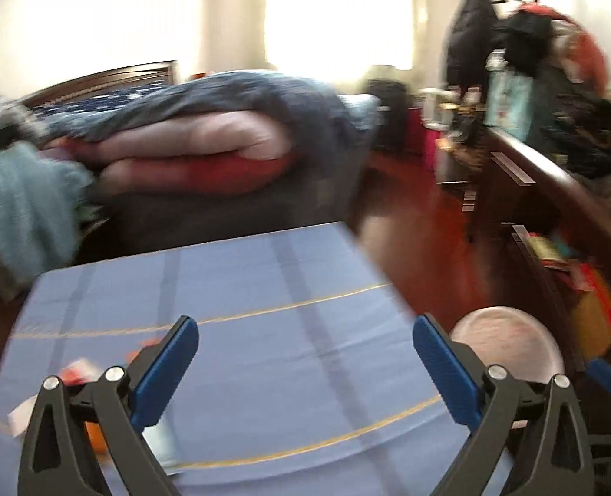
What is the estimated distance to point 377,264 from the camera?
1147 millimetres

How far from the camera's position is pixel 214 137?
43.8cm

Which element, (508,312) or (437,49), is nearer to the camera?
(508,312)

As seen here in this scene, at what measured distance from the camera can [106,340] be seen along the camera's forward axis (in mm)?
236

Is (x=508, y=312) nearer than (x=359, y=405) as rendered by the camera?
No

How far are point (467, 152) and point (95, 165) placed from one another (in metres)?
1.899

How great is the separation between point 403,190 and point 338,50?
1.816 m

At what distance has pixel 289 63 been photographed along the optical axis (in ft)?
8.197

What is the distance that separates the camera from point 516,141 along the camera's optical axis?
0.710 metres

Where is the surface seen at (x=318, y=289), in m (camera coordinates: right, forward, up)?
(0.016, 0.319, -0.050)

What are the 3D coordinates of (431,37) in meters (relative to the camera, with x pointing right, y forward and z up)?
(1.310, 1.891, 2.172)

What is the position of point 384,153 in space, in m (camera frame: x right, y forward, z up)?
(0.784, 2.466, 0.936)

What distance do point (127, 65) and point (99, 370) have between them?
8.825 ft

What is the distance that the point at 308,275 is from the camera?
33.9 centimetres

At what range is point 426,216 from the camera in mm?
1498

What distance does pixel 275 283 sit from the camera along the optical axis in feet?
1.074

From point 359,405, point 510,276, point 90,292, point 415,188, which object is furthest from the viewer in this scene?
point 415,188

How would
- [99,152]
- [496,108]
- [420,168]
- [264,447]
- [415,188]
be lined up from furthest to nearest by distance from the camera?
[420,168]
[415,188]
[496,108]
[99,152]
[264,447]

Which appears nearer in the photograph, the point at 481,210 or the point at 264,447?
the point at 264,447

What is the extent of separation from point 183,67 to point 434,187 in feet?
9.538

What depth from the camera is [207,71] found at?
2.665m

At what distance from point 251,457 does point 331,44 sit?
3174mm
